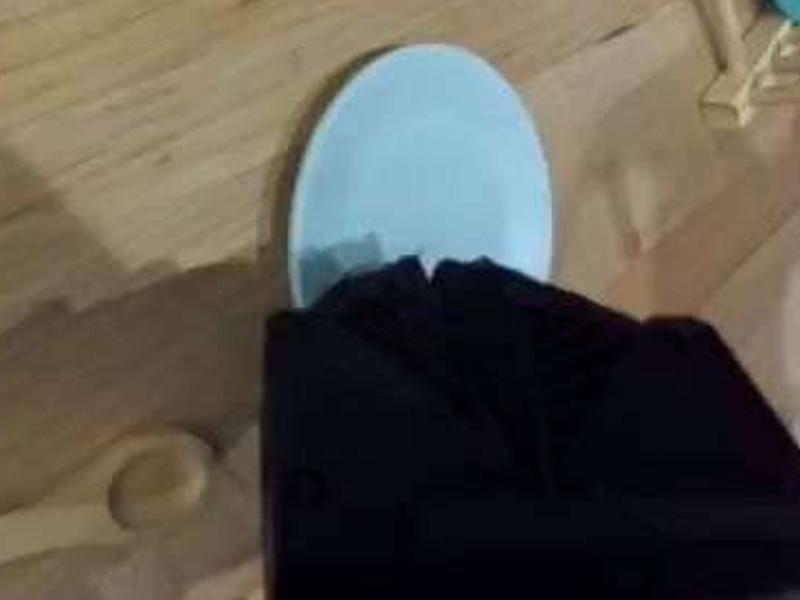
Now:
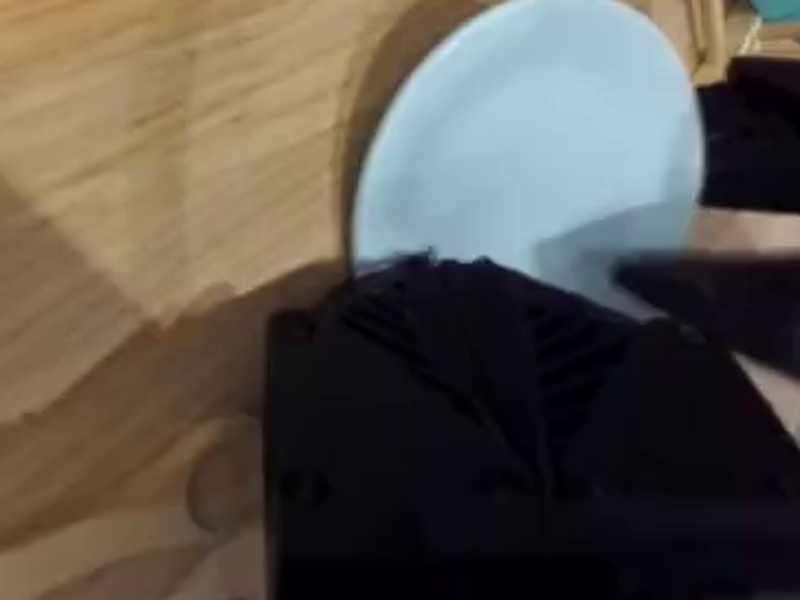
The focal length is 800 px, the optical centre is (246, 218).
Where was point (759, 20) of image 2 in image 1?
[788, 24]
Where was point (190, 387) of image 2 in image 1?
[123, 399]
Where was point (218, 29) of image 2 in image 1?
[140, 84]
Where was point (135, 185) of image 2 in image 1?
[61, 224]
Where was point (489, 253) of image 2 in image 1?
hidden
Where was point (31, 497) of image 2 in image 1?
out of view
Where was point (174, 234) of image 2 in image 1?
[102, 264]
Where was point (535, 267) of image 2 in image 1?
hidden
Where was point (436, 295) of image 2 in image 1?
on the gripper
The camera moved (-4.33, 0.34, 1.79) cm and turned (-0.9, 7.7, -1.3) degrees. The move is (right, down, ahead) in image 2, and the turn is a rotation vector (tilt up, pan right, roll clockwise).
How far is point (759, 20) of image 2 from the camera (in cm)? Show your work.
In image 1: (788, 24)
Lens distortion: small
With the camera's turn undone = (788, 24) rotated by (0.9, -7.7, 1.3) degrees = (649, 36)
Disparity in x = 649 − 759 = -110 px
Pixels from centre = 649 − 246 = 403 px
Depth = (focal length × move right − pixels from centre × move ahead) ÷ disparity = (800 × (-4.33) − 403 × 1.79) ÷ (-110) = (-3464 − 721.37) ÷ (-110) = -4185.37 ÷ (-110) = 38.0 cm
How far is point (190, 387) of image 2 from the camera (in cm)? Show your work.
In image 1: (123, 399)
Lens distortion: small
With the camera's turn undone = (123, 399) rotated by (0.9, -7.7, 1.3) degrees = (6, 387)
Disparity in x = 6 − 190 = -184 px
Pixels from centre = 6 − 246 = -240 px
Depth = (focal length × move right − pixels from centre × move ahead) ÷ disparity = (800 × (-4.33) − (-240) × 1.79) ÷ (-184) = (-3464 − (-429.6)) ÷ (-184) = -3034.4 ÷ (-184) = 16.5 cm
